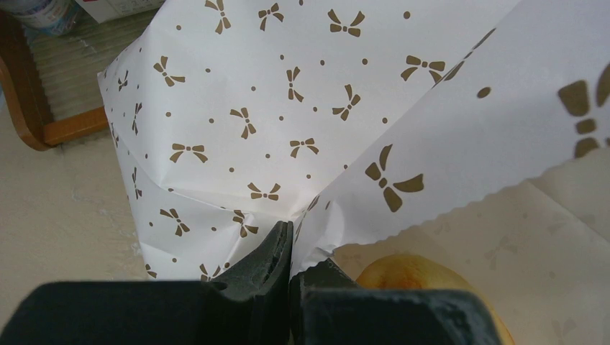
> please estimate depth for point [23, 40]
Approx. 12.9 inches.
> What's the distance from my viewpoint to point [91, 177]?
Approx. 12.8 inches.
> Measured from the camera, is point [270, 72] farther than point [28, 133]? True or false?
False.
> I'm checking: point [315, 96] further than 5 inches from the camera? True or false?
True.
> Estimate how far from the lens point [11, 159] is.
Approx. 12.7 inches.
